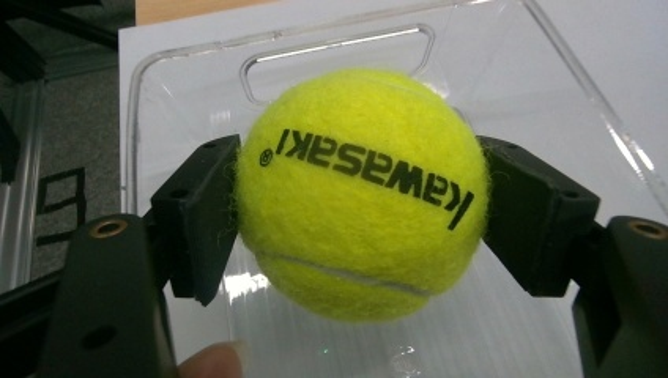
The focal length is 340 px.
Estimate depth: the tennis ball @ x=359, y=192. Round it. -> Approximately 8 cm
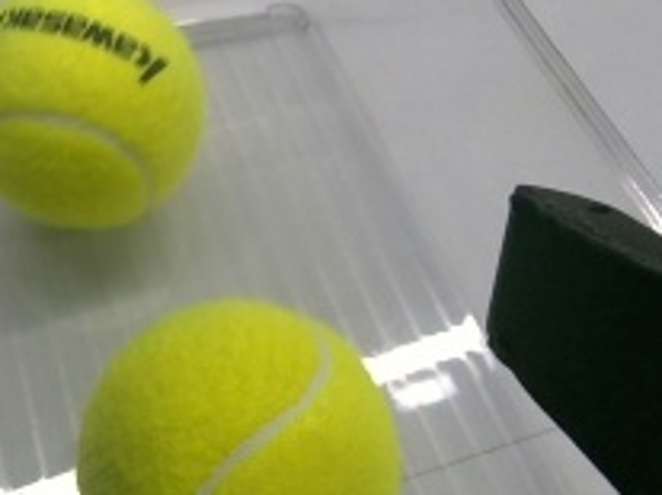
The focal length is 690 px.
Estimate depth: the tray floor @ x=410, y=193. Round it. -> Approximately 23 cm
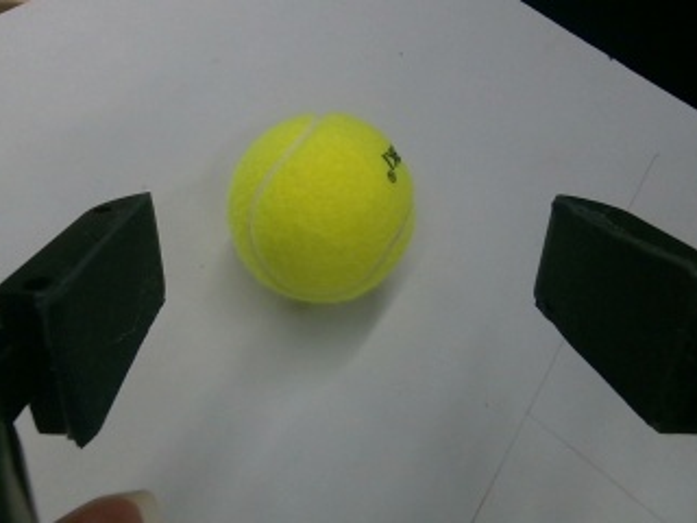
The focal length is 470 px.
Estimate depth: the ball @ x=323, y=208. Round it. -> Approximately 14 cm
